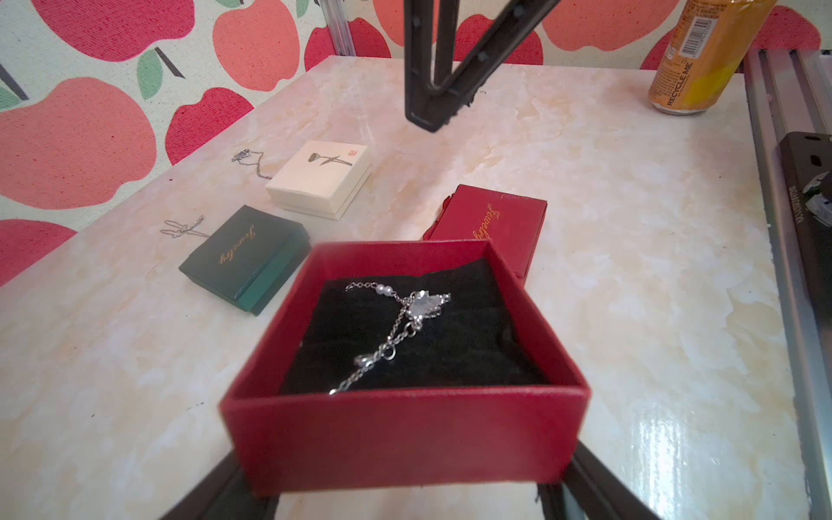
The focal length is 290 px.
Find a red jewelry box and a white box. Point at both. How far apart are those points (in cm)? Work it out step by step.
Red jewelry box: at (304, 459), depth ≈ 6.0 cm
White box: at (316, 185), depth ≈ 30.8 cm
Offset across the image ≈ 13.2 cm
Depth offset = 30.8 − 6.0 = 24.8 cm
Straight-line distance = √(offset across the image² + depth offset²) = √(13.2² + 24.8²) = 28.1 cm
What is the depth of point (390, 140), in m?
0.406
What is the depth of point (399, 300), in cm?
10.3
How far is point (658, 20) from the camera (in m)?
0.419
